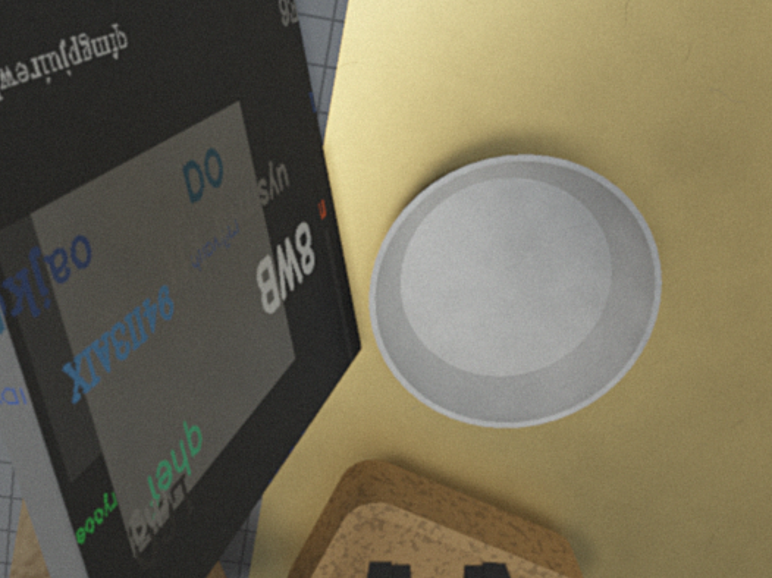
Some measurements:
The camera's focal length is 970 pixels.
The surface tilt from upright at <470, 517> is 0 deg.
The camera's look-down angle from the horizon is 69 deg.
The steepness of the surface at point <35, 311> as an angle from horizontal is 70 deg.
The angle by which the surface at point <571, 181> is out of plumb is 31 deg.
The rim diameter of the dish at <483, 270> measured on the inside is 8 cm.
